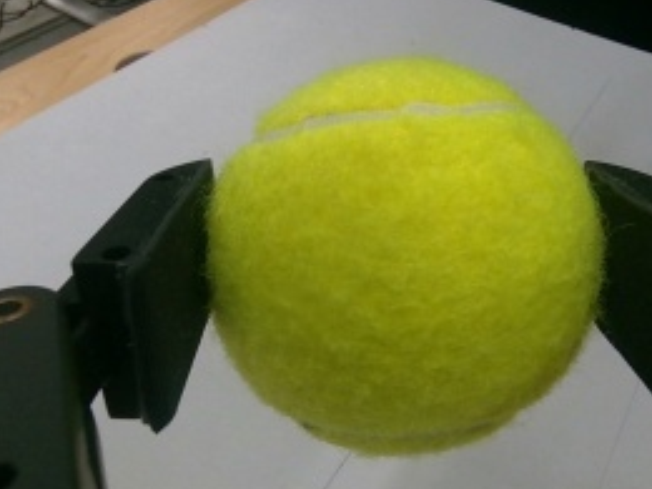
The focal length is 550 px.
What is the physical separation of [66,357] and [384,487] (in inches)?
7.09

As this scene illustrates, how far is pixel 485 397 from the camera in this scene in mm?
82

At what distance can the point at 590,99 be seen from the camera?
1.300ft

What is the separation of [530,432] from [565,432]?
0.016 metres

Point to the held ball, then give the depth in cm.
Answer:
(399,257), 7.7 cm

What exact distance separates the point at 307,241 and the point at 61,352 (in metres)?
0.035

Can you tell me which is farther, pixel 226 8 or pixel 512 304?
pixel 226 8

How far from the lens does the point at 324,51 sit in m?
0.437

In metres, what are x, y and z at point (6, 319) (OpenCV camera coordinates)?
(-0.042, 0.010, 0.074)

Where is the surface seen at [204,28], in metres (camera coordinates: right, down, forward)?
(-0.100, -0.179, 0.458)

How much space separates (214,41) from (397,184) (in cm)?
41.0

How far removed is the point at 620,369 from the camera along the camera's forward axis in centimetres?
25.1

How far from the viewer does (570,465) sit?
22.2 centimetres

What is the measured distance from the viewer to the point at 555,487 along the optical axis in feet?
0.710

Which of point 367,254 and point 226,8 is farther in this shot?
point 226,8

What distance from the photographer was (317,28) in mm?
460

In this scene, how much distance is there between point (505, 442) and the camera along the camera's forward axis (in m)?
0.229

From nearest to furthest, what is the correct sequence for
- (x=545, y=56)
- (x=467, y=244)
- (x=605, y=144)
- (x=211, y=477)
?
1. (x=467, y=244)
2. (x=211, y=477)
3. (x=605, y=144)
4. (x=545, y=56)
